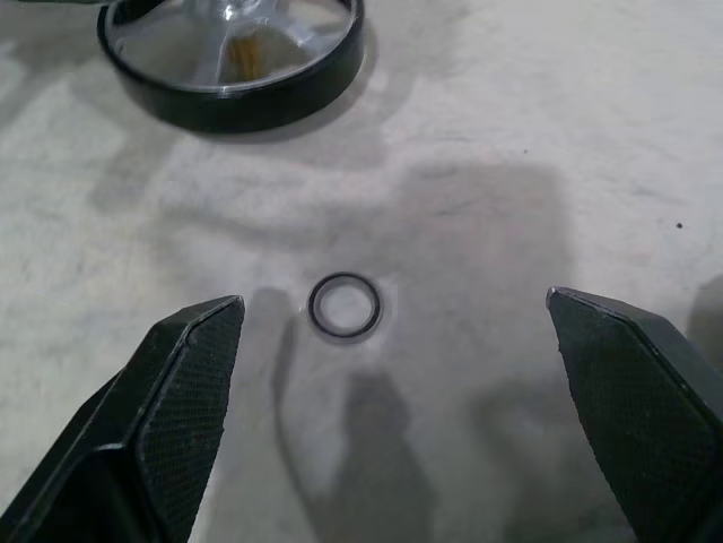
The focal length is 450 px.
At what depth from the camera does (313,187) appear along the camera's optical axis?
133 mm

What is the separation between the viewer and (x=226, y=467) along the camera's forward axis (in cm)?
9.8

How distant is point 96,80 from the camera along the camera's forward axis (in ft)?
0.508

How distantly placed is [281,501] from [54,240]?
96 millimetres

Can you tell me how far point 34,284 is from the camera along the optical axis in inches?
4.71

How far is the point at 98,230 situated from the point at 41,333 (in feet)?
0.104

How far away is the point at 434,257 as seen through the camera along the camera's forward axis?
0.122 meters

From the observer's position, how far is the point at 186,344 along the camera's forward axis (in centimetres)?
7.3

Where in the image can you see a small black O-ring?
(342, 306)

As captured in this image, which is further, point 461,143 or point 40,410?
point 461,143

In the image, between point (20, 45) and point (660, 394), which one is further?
point (20, 45)

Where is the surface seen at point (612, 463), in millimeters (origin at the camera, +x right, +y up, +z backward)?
(45, -33, -76)

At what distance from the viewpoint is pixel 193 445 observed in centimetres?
7.1

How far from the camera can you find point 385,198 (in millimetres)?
131

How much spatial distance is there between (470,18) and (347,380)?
143 millimetres

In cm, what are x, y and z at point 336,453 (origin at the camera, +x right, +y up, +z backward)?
(-0.4, -4.0, -9.9)

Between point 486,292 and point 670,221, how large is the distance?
5.9 cm

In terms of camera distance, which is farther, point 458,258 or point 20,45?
point 20,45
